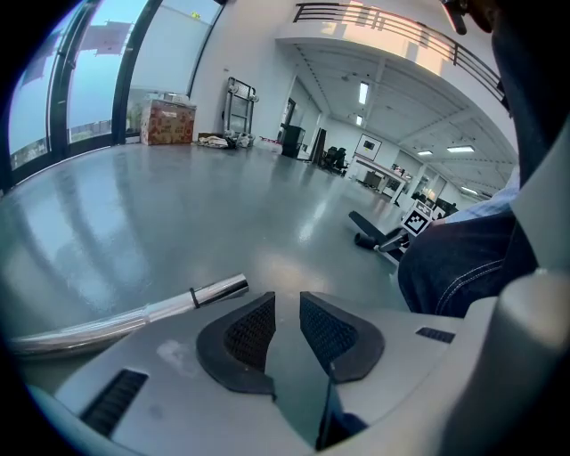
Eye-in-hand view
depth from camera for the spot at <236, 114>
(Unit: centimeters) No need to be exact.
I'd say 171 centimeters.
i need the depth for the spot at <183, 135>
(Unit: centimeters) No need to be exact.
119 centimeters.
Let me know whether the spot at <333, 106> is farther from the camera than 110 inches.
yes
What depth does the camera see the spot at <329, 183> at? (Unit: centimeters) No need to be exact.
Its depth is about 123 centimeters.
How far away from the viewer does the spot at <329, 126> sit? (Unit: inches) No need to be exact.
Approximately 210 inches.
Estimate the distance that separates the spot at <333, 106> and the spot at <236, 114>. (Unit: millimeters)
Around 4676 millimeters.
